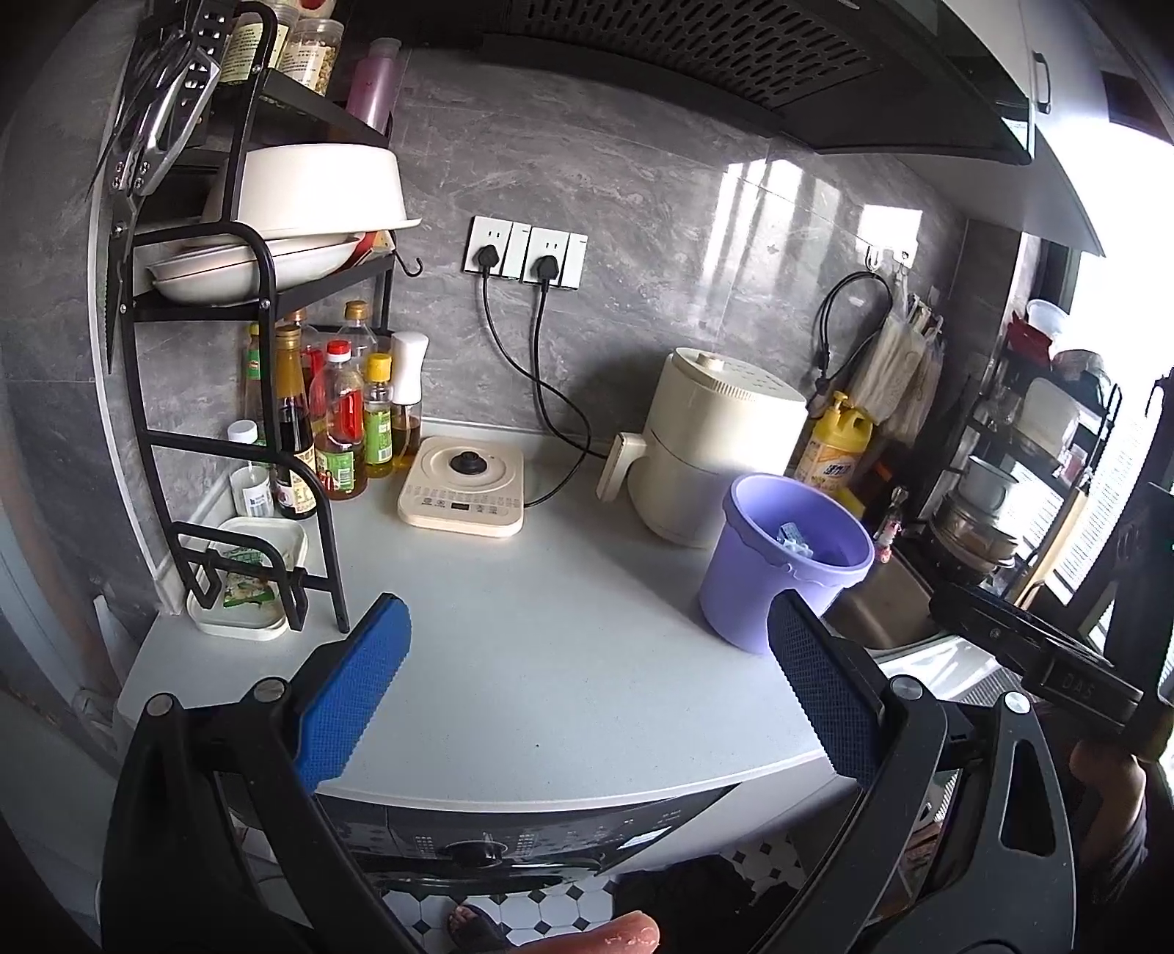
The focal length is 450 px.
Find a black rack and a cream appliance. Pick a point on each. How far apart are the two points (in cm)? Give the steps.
Black rack: pixel (287, 584), depth ≈ 31.4 cm
Cream appliance: pixel (462, 485), depth ≈ 63.3 cm
Gap across the image ≈ 10.7 cm
Depth gap = 63.3 - 31.4 = 31.9 cm
Straight-line distance = sqrt(gap across the image^2 + depth gap^2) = sqrt(10.7^2 + 31.9^2) = 33.6 cm
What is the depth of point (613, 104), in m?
0.52
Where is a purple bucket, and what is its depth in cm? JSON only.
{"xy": [748, 571], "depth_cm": 45.6}
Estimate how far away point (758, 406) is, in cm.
55.5
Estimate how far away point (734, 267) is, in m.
0.69
